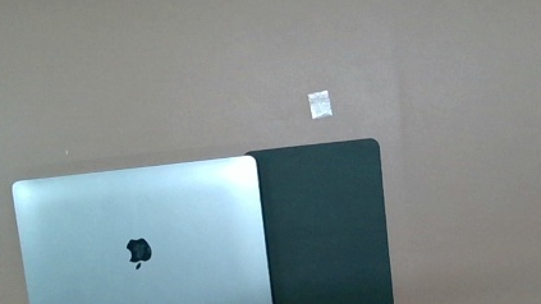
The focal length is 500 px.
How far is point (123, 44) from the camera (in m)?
0.584
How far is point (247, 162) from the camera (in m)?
0.581
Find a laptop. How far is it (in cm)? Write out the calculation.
Location: (141, 253)
Edges: (25, 268), (264, 242)
Size in pixels = sqrt((264 - 25)^2 + (268 - 242)^2) = 240 px
True size: about 29.7 cm
Distance from the camera = focal length * true size / size in pixels = 500 * 29.7 / 240 = 61.9 cm
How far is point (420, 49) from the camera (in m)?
0.567
